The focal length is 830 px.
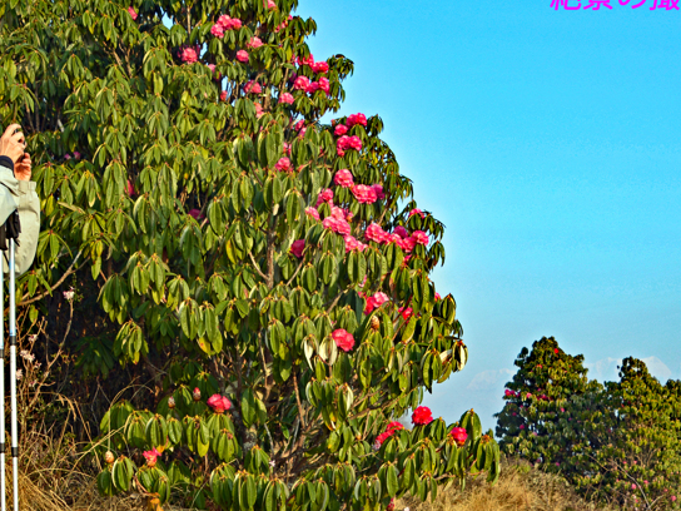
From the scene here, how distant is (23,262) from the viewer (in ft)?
13.8

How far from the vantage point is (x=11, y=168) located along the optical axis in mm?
3727

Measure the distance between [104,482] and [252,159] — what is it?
74.1 inches

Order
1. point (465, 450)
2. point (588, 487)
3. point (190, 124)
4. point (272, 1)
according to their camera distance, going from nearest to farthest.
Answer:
1. point (465, 450)
2. point (190, 124)
3. point (272, 1)
4. point (588, 487)

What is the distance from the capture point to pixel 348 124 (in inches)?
210

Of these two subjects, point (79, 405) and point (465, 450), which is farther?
point (79, 405)

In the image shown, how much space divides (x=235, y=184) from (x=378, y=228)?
0.76 metres

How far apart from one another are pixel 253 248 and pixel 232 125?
1.24 meters

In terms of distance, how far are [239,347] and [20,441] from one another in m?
1.37

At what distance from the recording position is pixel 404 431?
401 cm

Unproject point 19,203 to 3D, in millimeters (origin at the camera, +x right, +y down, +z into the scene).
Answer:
(-1399, -224, 3838)

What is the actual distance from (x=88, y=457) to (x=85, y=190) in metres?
1.63

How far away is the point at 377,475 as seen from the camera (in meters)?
3.99

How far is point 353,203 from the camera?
470cm

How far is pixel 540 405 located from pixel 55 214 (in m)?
5.91

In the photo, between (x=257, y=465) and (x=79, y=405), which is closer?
(x=257, y=465)

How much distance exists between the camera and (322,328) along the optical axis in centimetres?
395

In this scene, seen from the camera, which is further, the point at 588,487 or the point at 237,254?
the point at 588,487

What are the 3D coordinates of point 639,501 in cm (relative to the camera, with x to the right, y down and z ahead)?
(284, 235, 753)

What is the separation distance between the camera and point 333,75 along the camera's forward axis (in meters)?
5.91

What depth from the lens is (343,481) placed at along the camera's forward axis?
3.92 meters

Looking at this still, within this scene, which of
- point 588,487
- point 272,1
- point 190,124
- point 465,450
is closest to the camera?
point 465,450

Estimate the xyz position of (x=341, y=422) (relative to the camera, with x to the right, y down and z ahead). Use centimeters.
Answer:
(1, 83, 408)
